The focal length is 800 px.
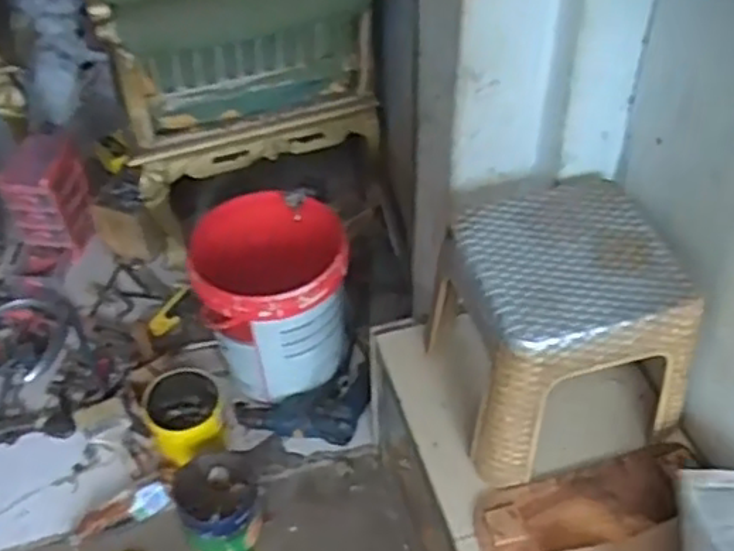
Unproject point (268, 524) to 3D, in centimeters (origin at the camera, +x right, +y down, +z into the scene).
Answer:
(-18.9, 47.8, 153.6)

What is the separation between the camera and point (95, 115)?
2.416 m

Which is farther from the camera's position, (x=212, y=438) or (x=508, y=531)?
(x=212, y=438)

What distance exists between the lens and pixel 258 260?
4.936 feet

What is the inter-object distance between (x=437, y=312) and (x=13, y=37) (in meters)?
1.815

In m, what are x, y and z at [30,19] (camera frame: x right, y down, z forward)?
(-1.036, -0.791, 2.496)

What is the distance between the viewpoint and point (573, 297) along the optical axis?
1023mm

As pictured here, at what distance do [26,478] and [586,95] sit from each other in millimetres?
1280

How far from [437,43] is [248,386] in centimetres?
86.1

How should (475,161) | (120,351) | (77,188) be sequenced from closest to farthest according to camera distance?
(475,161) → (120,351) → (77,188)

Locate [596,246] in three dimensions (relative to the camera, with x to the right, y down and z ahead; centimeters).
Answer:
(31.6, -4.0, 108.7)

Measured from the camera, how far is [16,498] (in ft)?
5.187

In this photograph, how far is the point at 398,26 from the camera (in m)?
1.734

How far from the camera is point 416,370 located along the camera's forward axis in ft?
4.293

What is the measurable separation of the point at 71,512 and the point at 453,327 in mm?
853

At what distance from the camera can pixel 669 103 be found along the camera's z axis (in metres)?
1.067

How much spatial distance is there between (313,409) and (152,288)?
62.6cm

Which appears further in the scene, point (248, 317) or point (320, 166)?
point (320, 166)

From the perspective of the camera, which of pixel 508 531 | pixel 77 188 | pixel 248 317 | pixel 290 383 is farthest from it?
pixel 77 188

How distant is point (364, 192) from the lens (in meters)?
2.038

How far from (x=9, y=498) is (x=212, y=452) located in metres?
0.413

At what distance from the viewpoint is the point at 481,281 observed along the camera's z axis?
1.047 metres

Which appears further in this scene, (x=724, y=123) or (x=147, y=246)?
(x=147, y=246)
